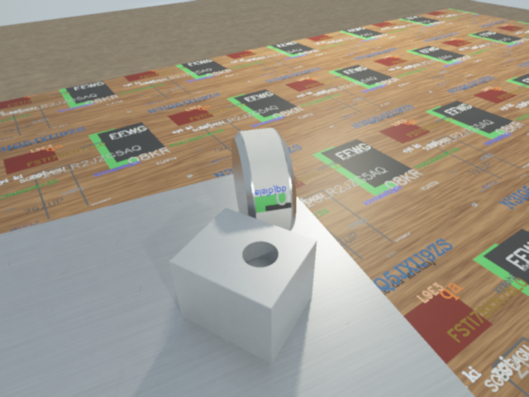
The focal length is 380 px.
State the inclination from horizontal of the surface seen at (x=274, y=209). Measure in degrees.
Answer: 80
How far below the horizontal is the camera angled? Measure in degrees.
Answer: 37
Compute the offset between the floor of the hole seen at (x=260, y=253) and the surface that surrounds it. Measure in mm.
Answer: 15
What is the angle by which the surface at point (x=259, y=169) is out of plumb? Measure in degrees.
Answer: 49
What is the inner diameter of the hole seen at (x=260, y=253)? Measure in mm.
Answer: 22
